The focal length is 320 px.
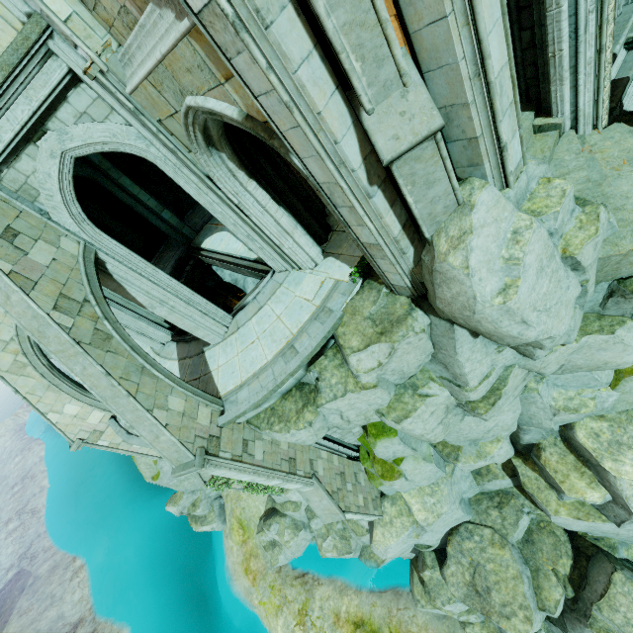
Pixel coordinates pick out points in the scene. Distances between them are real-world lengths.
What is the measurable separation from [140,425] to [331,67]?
7.71 meters

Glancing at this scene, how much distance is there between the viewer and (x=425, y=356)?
745cm

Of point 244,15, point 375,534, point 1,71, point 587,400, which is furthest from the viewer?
point 375,534

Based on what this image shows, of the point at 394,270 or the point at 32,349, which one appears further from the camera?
the point at 32,349

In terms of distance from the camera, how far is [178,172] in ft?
24.7

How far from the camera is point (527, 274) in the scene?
4.74 m

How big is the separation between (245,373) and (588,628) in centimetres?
1345

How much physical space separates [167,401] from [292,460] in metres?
4.81

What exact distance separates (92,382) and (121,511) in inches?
1521

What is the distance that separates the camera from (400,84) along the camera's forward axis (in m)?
3.78

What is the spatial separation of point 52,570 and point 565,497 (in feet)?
156

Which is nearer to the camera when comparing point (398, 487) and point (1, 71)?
point (1, 71)

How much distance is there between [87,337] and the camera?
21.6 ft

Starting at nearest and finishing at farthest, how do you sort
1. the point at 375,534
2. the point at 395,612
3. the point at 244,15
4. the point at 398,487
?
the point at 244,15, the point at 398,487, the point at 375,534, the point at 395,612

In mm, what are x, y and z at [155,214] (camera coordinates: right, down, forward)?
(-7835, -4991, 15430)

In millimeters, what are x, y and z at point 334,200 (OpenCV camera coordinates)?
(302, -1919, 5227)

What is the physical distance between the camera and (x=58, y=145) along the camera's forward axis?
21.1 feet

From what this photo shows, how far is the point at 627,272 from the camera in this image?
609cm

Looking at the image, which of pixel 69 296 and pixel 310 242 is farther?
pixel 310 242

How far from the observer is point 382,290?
7547mm

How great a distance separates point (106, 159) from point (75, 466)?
5088cm

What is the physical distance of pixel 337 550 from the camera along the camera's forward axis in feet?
60.6

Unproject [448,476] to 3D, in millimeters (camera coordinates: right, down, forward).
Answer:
(5384, 6514, 12906)
